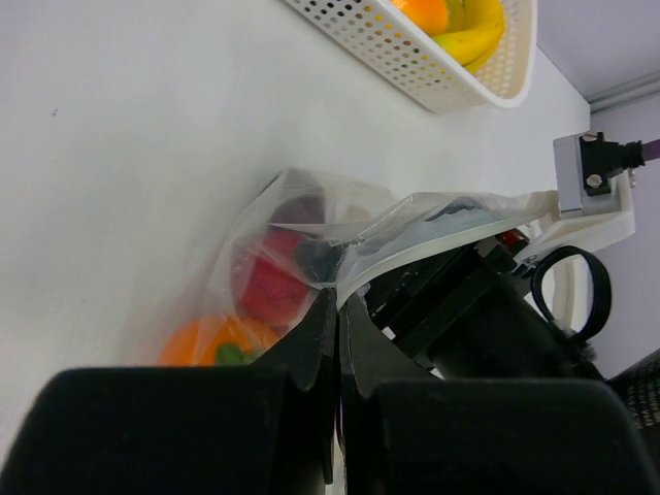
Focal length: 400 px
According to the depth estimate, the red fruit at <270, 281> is 29.4 cm from the camera.
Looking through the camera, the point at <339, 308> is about 12.4 cm away.
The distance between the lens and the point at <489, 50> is 42.7 cm.
